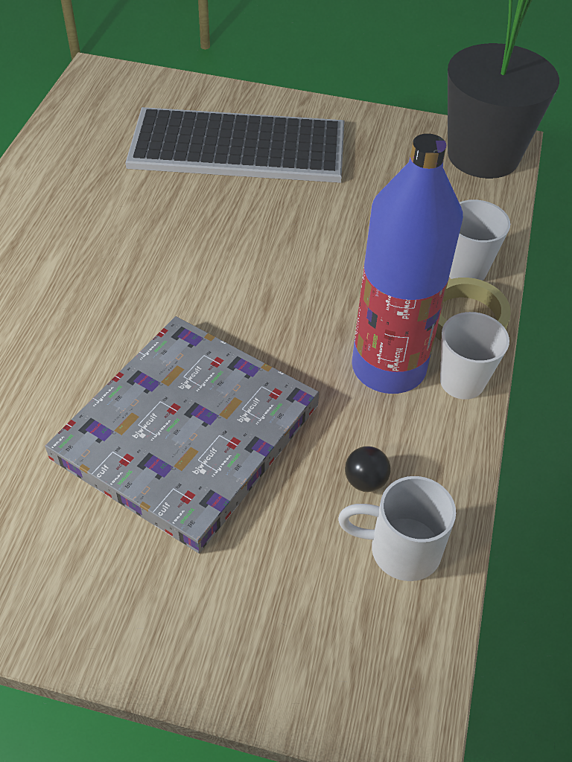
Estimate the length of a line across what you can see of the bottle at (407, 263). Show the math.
Real size: about 8.5 cm
Opposite edges: (365, 254), (449, 272)
Apparent size = sqrt((449 - 365)^2 + (272 - 254)^2) = 86 px
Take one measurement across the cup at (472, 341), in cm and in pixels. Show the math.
Real size: about 9.6 cm
Opposite edges: (444, 389), (488, 316)
Apparent size = sqrt((488 - 444)^2 + (389 - 316)^2) = 85 px
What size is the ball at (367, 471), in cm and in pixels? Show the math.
Real size: about 4.6 cm
Opposite edges: (367, 446), (367, 491)
Apparent size = 491 - 446 = 45 px
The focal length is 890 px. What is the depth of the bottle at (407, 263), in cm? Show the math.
Depth = focal length * real size / apparent size = 890 * 8.5 / 86 = 88.0 cm
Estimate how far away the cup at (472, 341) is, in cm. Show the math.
Depth = focal length * real size / apparent size = 890 * 9.6 / 85 = 100.5 cm
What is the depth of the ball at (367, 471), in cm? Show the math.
Depth = focal length * real size / apparent size = 890 * 4.6 / 45 = 91.0 cm
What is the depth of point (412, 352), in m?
0.957
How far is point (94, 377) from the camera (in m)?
1.015
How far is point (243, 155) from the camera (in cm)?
124.7
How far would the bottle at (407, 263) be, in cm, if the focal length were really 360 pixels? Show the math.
Depth = focal length * real size / apparent size = 360 * 8.5 / 86 = 35.6 cm
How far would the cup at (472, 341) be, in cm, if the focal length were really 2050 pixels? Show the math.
Depth = focal length * real size / apparent size = 2050 * 9.6 / 85 = 231.5 cm
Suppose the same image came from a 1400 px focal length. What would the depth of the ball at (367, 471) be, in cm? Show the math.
Depth = focal length * real size / apparent size = 1400 * 4.6 / 45 = 143.1 cm
